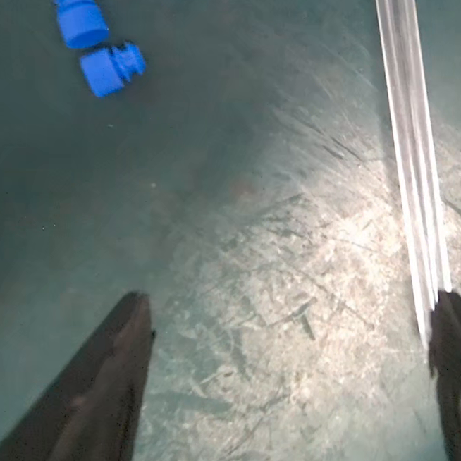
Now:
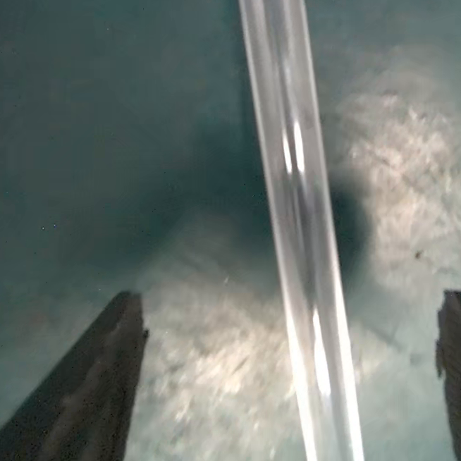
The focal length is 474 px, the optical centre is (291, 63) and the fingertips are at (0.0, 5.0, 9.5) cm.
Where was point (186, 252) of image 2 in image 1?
[334, 148]
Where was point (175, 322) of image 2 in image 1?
[326, 194]
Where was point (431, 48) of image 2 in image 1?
out of view
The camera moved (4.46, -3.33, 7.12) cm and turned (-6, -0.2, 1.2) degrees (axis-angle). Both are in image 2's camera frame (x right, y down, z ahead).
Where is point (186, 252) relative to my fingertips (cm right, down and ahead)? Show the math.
In image 1: (334, 148)
Lens distortion: small
Without the rotation = (334, 148) rotated by (6, 0.2, -1.2) degrees = (336, 97)
Parallax in y = 97 - 252 = -155 px
Pixels from centre = 97 - 63 = 34 px
Depth = (focal length * move down - pixels from centre * move ahead) / parallax = (474 * (-3.33) - 34 * 7.12) / (-155) = (-1578.42 - 242.08) / (-155) = -1820.5 / (-155) = 11.7 cm
Right of the camera: about -2.6 cm
Down from the camera: about 4.4 cm
From the fingertips = (right, down, depth) - fingertips = (-2.6, 4.4, 11.7) - (0.0, 5.0, 9.5) = (-2.6, -0.6, 2.2) cm
Would closing now pinch that exact spot? no
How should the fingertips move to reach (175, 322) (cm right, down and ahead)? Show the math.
In image 1: (326, 194)
Lens distortion: small
Without the rotation = (326, 194) rotated by (6, 0.2, -1.2) degrees = (329, 141)
Parallax in y = 141 - 322 = -181 px
Pixels from centre = 141 - 63 = 78 px
Depth = (focal length * move down - pixels from centre * move ahead) / parallax = (474 * (-3.33) - 78 * 7.12) / (-181) = (-1578.42 - 555.36) / (-181) = -2133.78 / (-181) = 11.8 cm
Right of the camera: about -2.9 cm
Down from the camera: about 6.1 cm
From the fingertips = (right, down, depth) - fingertips = (-2.9, 6.1, 11.8) - (0.0, 5.0, 9.5) = (-2.9, 1.1, 2.3) cm
Would closing now pinch that exact spot? no
